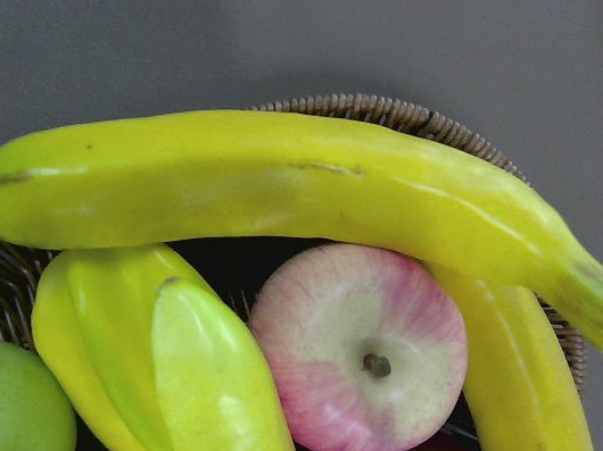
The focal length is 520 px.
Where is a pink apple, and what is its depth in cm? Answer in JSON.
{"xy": [360, 352], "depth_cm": 17.8}
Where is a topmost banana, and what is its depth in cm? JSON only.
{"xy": [273, 188], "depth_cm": 16.4}
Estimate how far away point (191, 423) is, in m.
0.156
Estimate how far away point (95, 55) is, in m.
0.224
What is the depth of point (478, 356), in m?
0.194
